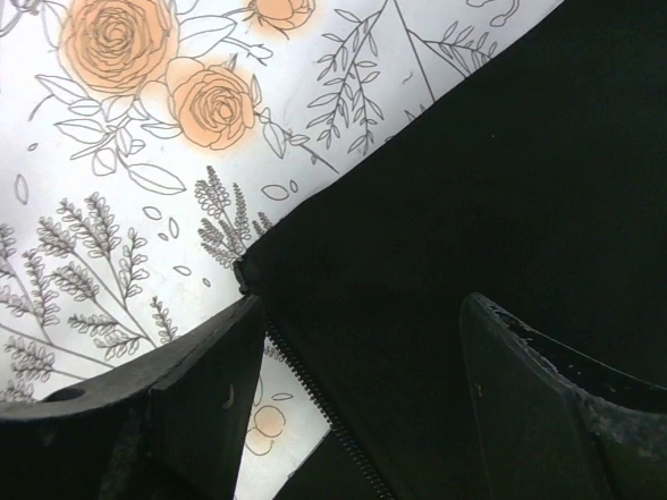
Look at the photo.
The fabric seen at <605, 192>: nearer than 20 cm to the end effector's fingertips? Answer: Yep.
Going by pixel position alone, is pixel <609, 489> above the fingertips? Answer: Nope.
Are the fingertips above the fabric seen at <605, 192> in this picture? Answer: Nope.
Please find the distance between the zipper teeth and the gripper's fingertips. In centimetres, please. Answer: 4
